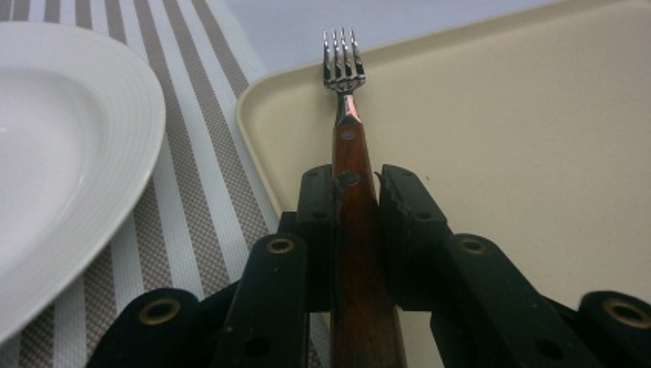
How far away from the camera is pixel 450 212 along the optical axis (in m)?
0.163

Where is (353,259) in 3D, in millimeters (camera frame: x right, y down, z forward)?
(8, 20, 90)

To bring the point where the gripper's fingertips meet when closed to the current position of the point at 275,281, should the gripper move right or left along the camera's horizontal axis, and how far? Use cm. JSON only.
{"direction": "left", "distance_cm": 1.9}

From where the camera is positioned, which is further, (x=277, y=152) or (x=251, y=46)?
(x=251, y=46)

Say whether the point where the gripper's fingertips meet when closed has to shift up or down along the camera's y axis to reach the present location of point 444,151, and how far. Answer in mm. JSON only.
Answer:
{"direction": "up", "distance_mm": 26}

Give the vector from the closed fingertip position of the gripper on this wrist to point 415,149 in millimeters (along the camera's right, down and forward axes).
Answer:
(40, -27, 72)

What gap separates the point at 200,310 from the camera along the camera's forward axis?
61 millimetres

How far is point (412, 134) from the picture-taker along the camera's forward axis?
0.193 m

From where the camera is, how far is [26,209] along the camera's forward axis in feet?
0.506

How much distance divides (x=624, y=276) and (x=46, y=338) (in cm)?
24.0

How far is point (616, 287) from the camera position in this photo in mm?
142

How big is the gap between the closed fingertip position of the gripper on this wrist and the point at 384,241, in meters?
0.023

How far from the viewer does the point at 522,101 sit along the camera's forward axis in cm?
21.1

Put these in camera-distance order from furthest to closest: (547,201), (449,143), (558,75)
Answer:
(558,75)
(449,143)
(547,201)

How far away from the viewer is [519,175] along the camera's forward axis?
0.176 meters

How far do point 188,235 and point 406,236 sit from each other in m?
0.113

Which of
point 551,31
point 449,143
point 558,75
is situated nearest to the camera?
point 449,143

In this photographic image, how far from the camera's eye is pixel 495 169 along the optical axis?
0.178 metres

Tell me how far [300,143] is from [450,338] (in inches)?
5.39

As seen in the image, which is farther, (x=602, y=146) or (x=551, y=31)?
(x=551, y=31)

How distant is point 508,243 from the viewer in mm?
153

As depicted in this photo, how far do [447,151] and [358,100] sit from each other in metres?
0.062

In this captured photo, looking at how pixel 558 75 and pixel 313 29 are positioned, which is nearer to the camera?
pixel 558 75

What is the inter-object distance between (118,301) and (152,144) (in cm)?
6.6

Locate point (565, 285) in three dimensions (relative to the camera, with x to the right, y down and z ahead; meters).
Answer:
(0.103, 0.044, 0.142)

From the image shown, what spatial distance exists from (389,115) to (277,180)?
80 millimetres

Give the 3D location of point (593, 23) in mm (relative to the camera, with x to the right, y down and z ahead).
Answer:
(217, -131, 268)
